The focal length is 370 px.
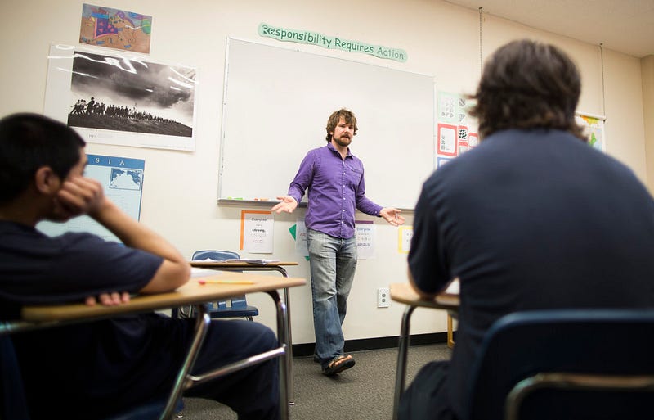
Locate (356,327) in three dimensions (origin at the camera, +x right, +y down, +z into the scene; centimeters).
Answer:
(23, 91, 290)

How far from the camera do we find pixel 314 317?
2441 mm

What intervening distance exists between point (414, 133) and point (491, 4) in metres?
1.46

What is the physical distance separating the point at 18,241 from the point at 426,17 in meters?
3.55

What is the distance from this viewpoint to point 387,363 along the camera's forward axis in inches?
101

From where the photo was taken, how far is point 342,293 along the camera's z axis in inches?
103

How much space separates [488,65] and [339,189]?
183 centimetres

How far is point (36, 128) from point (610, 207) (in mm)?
1058

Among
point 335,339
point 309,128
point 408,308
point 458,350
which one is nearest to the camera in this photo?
point 458,350

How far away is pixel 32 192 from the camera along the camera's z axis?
74 cm

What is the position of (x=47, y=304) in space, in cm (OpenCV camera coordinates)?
(-49, 17, 66)

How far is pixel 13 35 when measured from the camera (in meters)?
2.30

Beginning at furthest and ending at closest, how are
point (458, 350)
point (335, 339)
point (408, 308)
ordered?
point (335, 339)
point (408, 308)
point (458, 350)

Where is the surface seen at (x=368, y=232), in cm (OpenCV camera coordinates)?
(34, 19, 304)

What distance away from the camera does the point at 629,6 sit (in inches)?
134

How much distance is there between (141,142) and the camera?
2.48m

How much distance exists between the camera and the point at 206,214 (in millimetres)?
2592

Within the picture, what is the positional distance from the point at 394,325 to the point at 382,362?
49 cm

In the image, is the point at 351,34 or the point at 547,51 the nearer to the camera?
the point at 547,51

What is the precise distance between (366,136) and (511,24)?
206 centimetres

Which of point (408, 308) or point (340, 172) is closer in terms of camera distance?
point (408, 308)

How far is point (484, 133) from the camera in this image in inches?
33.0

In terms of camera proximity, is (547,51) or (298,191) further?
(298,191)
